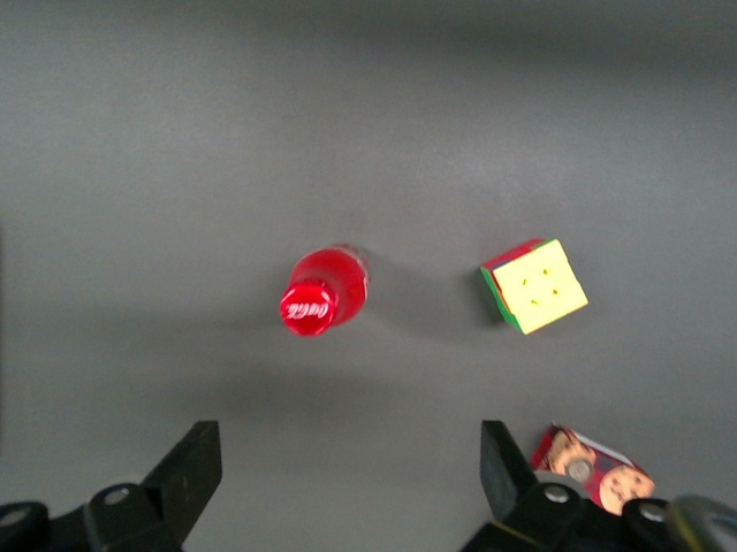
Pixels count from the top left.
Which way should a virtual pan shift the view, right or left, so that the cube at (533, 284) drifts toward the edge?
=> Left.
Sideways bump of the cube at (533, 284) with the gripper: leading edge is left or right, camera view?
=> Right.
